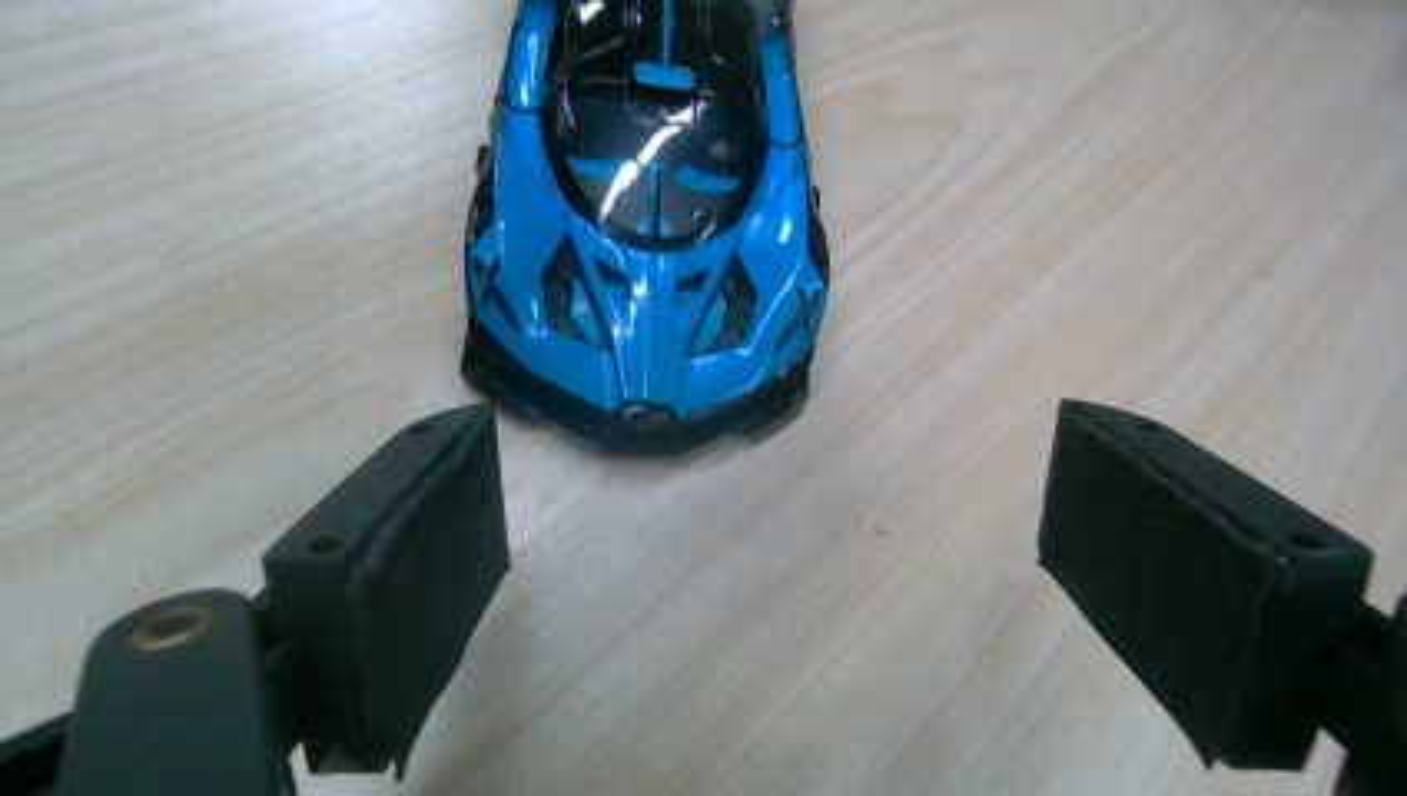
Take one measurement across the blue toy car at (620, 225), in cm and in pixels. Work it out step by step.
Real span ≈ 6.6 cm
Opposite edges: (469, 225), (821, 225)
Span in pixels = 821 - 469 = 352 px
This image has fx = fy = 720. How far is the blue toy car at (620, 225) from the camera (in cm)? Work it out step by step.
Distance = focal length * real span / span in pixels = 720 * 6.6 / 352 = 13.5 cm
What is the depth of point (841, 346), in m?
0.159
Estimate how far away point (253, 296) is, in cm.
13.7
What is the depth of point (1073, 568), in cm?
8.9
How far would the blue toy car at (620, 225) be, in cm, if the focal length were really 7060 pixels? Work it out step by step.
Distance = focal length * real span / span in pixels = 7060 * 6.6 / 352 = 132.4 cm
